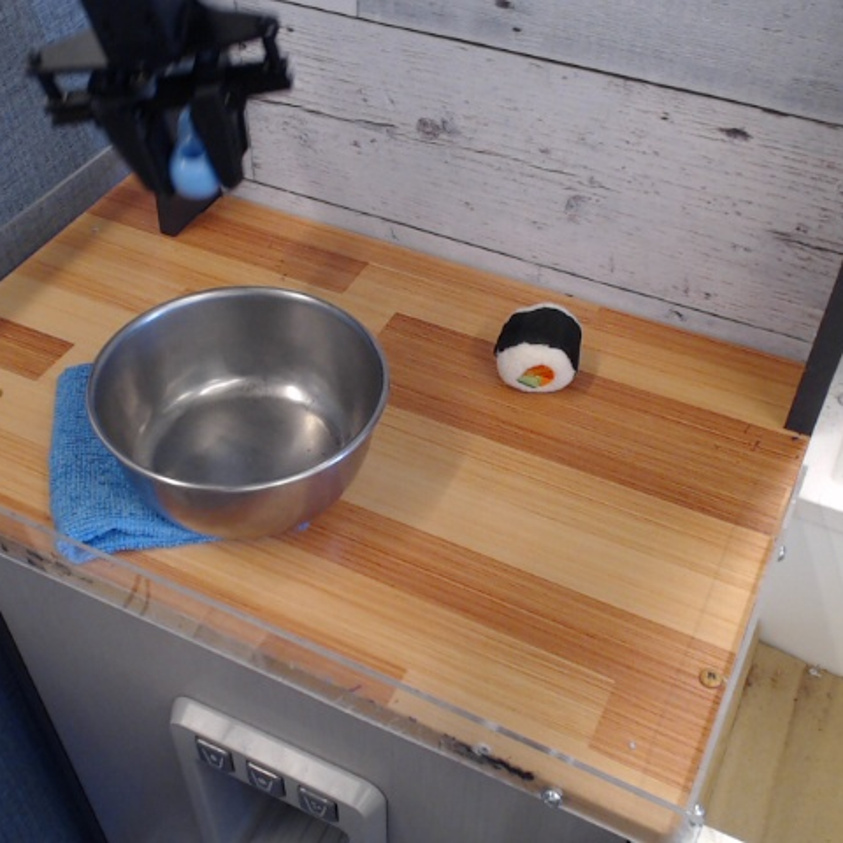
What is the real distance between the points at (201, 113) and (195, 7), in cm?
4.1
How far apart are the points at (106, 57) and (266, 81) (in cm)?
6.0
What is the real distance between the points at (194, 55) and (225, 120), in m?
0.028
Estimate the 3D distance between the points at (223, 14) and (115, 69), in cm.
4.7
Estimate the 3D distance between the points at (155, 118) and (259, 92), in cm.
5.3
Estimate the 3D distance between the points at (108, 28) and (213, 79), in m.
0.042
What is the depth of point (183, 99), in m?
0.425
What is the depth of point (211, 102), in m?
0.415
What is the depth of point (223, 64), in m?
0.416
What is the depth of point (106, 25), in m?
0.391
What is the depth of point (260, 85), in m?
0.420
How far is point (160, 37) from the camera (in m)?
0.395
